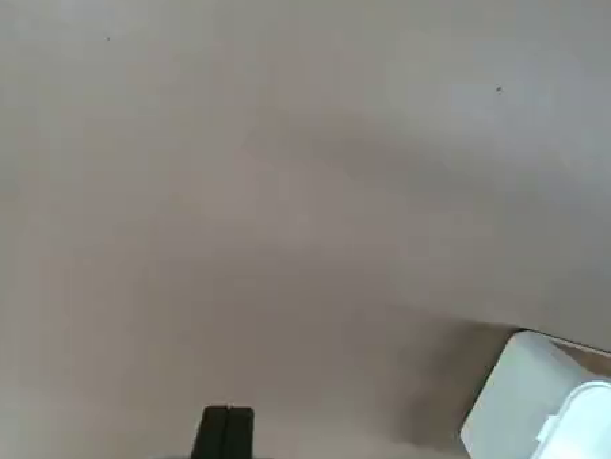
Question: Estimate the real-world distance between the surface at (461, 22) and the surface at (99, 317).
Answer: 0.378 m.

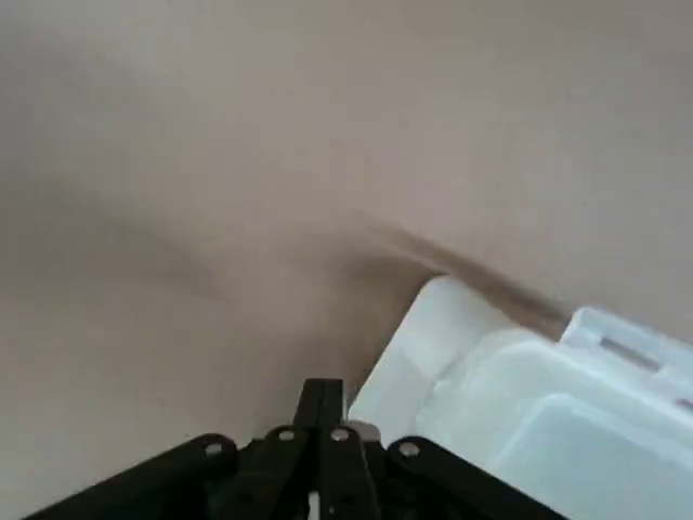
Question: Estimate the real-world distance between the box seen at (521, 400) and the surface at (573, 244).
Answer: 0.172 m.

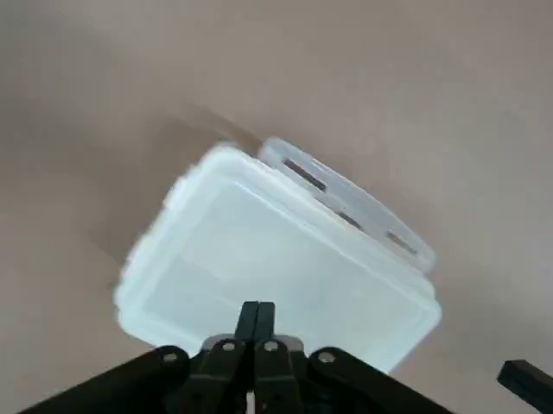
Question: Estimate the real-world distance between the surface at (304, 189) and the lid seen at (285, 260).
Answer: 0.049 m.

